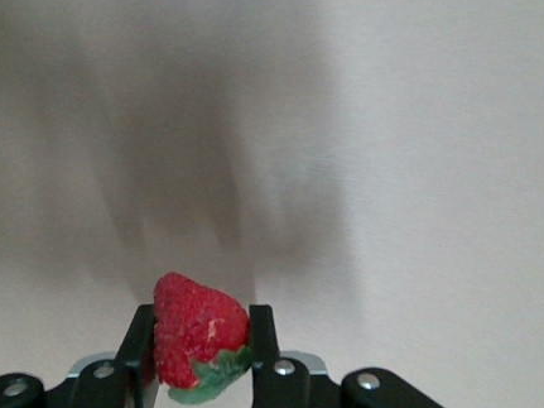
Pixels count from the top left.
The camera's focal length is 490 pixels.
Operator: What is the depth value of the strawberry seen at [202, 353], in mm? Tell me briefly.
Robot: The range from the camera to the strawberry seen at [202, 353] is 127 millimeters.
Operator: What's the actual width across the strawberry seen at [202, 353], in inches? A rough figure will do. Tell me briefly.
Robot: The estimated width of the strawberry seen at [202, 353] is 1 inch.
